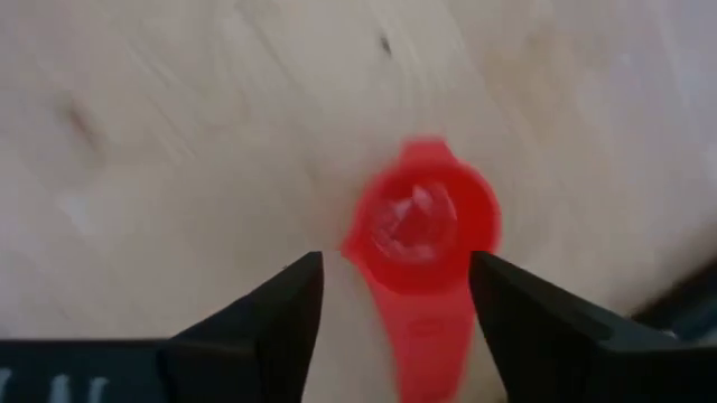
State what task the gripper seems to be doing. It seems to be lining up to pick up, or having just put down, the red item between its jaws.
The surface at (683, 111) nearer to the lens than the red cup at (420, 228)? (yes/no) No
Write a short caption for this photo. A gripper's dark jaws reach toward a small red scoop-like item on a pale wooden surface.
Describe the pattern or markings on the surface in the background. It is pale and looks like wood, with blurry diagonal grain and a few darker spots like knots.
Could you work out the distance between the red cup at (420, 228) and the surface at (574, 25)? Roughly is fine. Use a full sentence. The red cup at (420, 228) and the surface at (574, 25) are 12 centimeters apart.
In this image, which is closer: the surface at (411, 269) or the surface at (578, 266)? Use a full sentence. In the depth comparison of the surface at (411, 269) and the surface at (578, 266), the closer one is the surface at (411, 269).
What's the camera depth reading for the surface at (327, 227)? Roughly is fine. Use a full sentence. The surface at (327, 227) appears at a camera distance of 16 centimeters.
